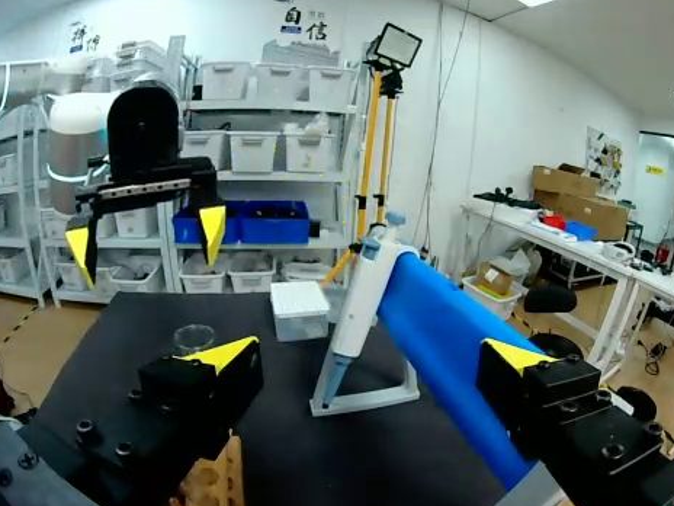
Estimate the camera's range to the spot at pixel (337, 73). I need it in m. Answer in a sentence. The camera sees the spot at pixel (337, 73) at a depth of 1.587 meters.
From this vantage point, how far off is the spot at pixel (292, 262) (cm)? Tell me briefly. The depth of the spot at pixel (292, 262) is 226.4 centimeters.
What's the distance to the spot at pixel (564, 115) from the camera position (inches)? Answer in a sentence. Relative to the camera, the spot at pixel (564, 115) sits at a depth of 103.0 inches.
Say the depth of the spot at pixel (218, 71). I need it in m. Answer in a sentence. The camera is separated from the spot at pixel (218, 71) by 1.438 meters.
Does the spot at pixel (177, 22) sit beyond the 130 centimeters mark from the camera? Yes.
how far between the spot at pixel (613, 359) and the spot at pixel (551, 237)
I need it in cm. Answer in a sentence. Measured in 3D, the distance from the spot at pixel (613, 359) to the spot at pixel (551, 237) is 105.2 centimeters.
